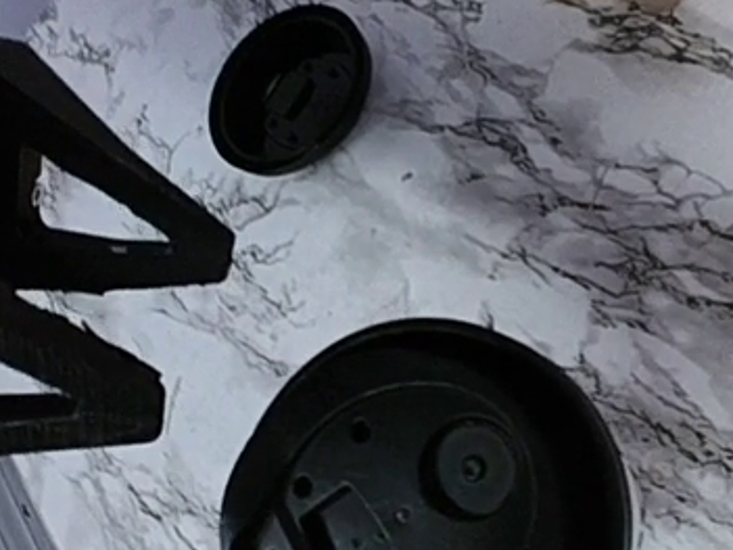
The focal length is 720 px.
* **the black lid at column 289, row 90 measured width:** 9 centimetres
